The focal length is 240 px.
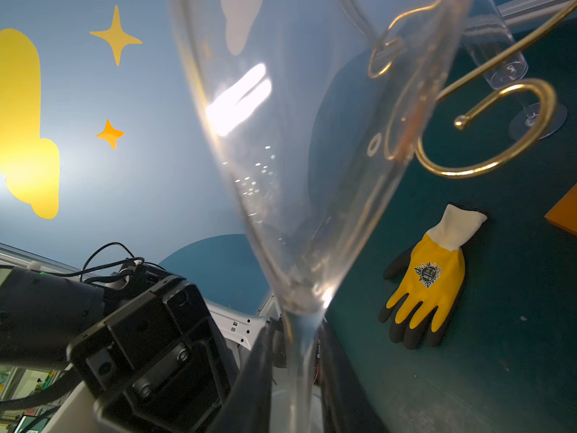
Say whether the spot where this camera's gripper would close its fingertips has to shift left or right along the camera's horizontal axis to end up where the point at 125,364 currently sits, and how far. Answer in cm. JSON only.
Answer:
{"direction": "left", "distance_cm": 9.3}

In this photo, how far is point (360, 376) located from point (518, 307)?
283mm

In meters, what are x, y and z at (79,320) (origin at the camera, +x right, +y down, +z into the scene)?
(-0.144, 0.067, 0.173)

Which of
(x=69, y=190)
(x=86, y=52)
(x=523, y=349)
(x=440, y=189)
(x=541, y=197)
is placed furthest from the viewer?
(x=69, y=190)

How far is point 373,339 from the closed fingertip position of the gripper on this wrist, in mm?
451

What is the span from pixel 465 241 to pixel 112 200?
80.3 cm

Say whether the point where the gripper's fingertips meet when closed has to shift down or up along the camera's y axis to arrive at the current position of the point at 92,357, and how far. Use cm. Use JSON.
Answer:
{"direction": "down", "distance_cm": 2.6}

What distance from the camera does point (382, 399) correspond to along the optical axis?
427 millimetres

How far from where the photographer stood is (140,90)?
58.0cm

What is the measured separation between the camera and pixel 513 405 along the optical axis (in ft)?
0.978

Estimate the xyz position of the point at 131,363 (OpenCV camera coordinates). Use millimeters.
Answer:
(-85, 74, 137)

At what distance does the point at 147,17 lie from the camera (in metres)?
0.535

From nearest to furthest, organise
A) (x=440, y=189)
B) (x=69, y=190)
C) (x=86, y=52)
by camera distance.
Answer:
(x=440, y=189)
(x=86, y=52)
(x=69, y=190)

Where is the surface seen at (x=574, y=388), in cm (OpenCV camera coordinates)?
(30.3, 17.0, 26.6)

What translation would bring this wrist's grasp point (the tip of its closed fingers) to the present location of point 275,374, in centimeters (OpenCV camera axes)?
(-0.6, 0.6, -1.0)

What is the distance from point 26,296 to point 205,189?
560 millimetres

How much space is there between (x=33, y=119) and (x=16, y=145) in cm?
7.3

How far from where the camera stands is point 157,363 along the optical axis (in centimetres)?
14.0

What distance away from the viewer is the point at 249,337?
19.34 inches

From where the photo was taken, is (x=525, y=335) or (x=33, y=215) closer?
(x=525, y=335)

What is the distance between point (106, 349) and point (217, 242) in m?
0.637

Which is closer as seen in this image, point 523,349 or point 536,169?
point 523,349

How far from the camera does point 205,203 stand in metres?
0.715

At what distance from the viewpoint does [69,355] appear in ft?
0.443

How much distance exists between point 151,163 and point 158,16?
323 mm

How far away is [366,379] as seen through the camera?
1.521ft

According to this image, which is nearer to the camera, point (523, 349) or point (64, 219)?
point (523, 349)
